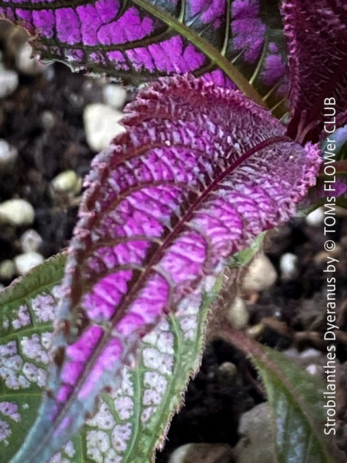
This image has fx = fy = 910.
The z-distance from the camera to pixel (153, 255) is 10.4 centimetres.
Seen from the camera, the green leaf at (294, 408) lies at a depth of 15.6 centimetres.
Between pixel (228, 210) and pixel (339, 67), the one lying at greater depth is pixel (339, 67).
